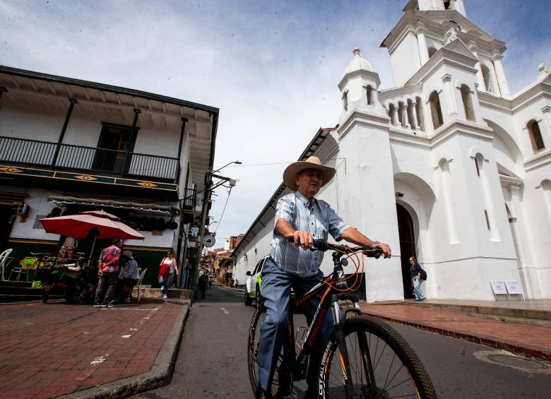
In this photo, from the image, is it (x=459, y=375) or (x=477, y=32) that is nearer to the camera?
(x=459, y=375)

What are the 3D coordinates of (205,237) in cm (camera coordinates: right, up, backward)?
(-387, -210, -1500)

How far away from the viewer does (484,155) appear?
11.8 metres

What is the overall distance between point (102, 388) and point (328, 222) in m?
2.24

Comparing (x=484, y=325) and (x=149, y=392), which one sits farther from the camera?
(x=484, y=325)

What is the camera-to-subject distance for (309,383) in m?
1.91

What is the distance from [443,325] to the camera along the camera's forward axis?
17.4 ft

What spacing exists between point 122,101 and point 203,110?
11.5 feet

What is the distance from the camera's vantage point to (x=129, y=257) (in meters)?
7.95

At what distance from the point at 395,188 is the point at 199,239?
9.90 meters

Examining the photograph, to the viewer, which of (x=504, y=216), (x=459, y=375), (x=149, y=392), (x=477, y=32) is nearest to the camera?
(x=149, y=392)

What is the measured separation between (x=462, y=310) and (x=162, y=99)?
13318 mm

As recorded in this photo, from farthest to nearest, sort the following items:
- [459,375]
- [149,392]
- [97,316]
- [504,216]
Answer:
[504,216] → [97,316] → [459,375] → [149,392]

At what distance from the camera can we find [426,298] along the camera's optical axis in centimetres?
1130

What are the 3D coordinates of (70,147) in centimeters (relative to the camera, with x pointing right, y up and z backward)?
(-913, 229, -1213)

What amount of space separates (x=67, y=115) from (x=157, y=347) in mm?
12989

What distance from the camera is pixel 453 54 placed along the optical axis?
13.4 metres

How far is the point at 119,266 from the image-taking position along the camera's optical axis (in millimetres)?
7379

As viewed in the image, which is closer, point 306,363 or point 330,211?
point 306,363

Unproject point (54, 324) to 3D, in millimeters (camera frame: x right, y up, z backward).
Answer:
(-3579, -2027, -4422)

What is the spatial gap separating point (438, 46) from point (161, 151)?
58.2 feet

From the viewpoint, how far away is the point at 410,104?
551 inches

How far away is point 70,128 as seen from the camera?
41.4 ft
